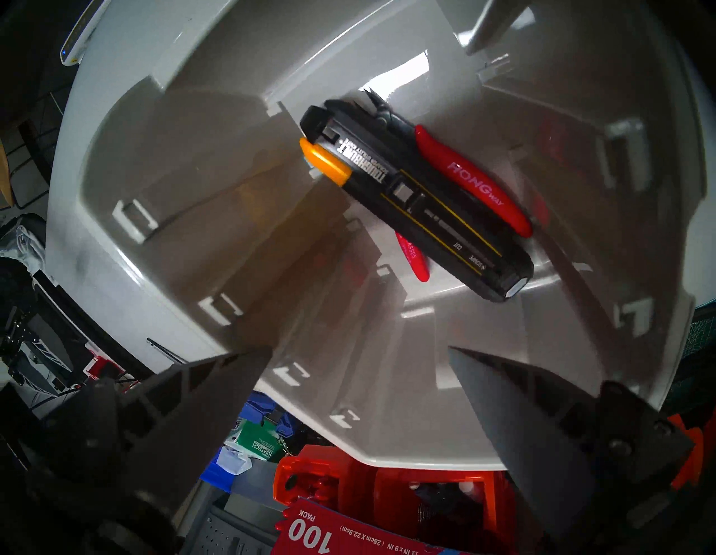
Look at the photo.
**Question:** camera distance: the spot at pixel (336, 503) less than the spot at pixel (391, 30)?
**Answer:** No

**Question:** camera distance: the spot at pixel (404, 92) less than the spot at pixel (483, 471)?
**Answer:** Yes

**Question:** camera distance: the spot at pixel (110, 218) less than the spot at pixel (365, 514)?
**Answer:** Yes

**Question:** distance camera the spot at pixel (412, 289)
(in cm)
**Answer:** 21.7 cm from the camera.

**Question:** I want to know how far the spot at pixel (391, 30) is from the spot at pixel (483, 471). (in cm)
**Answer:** It's about 28.6 cm.

